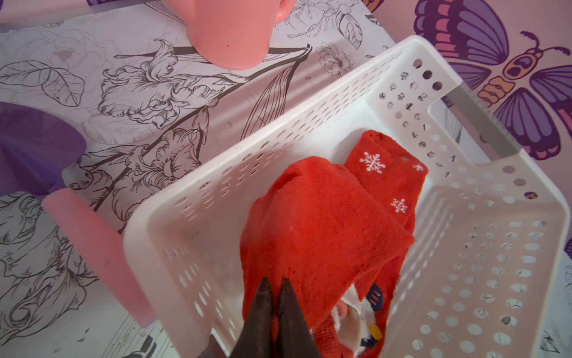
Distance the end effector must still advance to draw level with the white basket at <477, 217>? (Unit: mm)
The white basket at <477, 217> is 126 mm ahead.
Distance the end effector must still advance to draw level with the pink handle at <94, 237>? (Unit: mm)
The pink handle at <94, 237> is 35 mm ahead.
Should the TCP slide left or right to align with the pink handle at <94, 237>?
Pretty sure it's left.
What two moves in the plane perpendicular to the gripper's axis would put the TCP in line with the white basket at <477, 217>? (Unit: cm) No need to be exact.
It's 24 cm to the right and 6 cm down.
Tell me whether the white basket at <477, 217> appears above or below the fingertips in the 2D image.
In the 2D image, the white basket at <477, 217> is above the fingertips.
